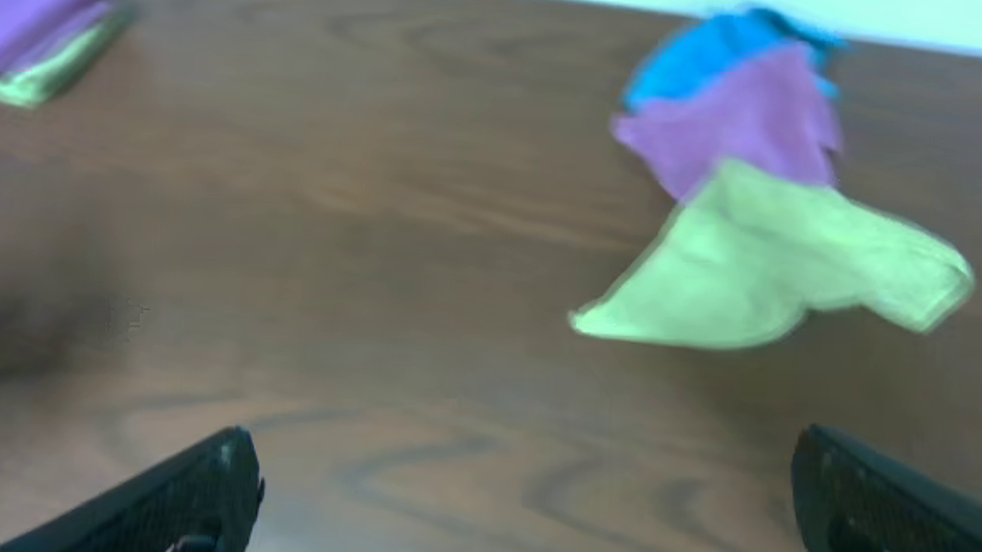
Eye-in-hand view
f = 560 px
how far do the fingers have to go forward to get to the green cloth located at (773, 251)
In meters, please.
0.353 m
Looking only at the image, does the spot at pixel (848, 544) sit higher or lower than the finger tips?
lower
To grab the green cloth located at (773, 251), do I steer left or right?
right
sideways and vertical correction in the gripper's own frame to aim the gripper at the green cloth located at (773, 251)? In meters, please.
0.211 m to the right, 0.108 m down
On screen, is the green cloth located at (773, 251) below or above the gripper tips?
above
